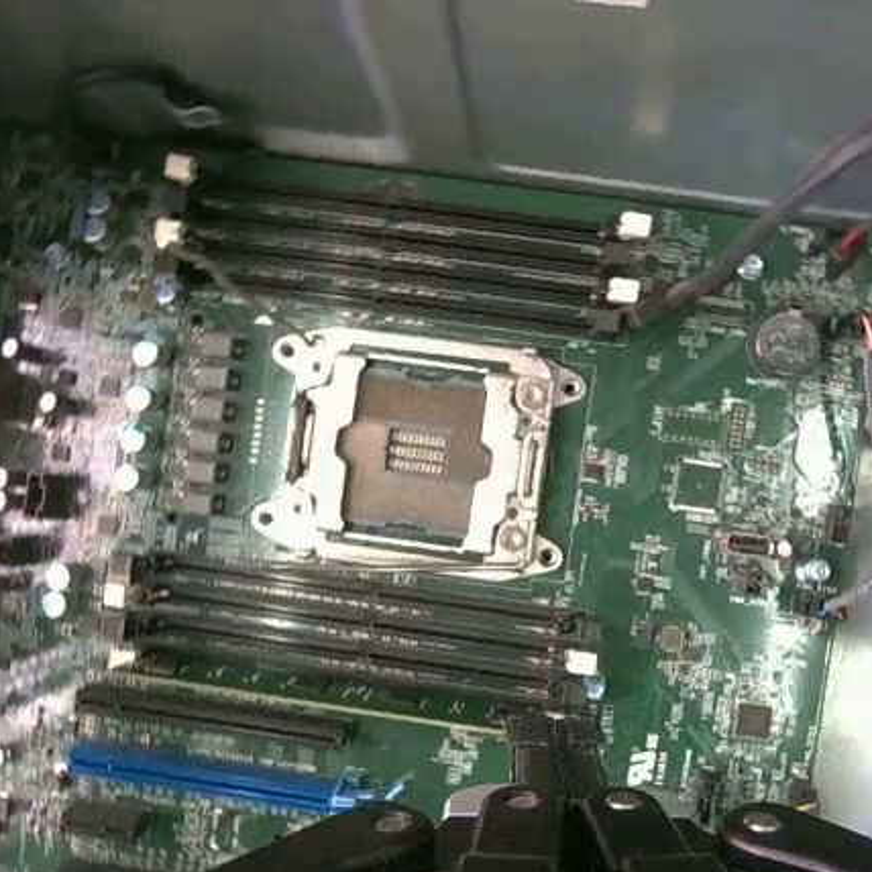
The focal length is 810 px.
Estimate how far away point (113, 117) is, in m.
0.26
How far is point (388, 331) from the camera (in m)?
0.27
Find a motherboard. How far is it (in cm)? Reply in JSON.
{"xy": [345, 479], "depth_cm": 26.3}
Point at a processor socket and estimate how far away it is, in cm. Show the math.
Location: (418, 432)
Opposite edges: (290, 439), (543, 469)
Size in pixels = sqrt((543 - 290)^2 + (469 - 439)^2) = 255 px
True size ≈ 8.4 cm
Depth = focal length * true size / size in pixels = 810 * 8.4 / 255 = 26.7 cm
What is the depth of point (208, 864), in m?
0.27
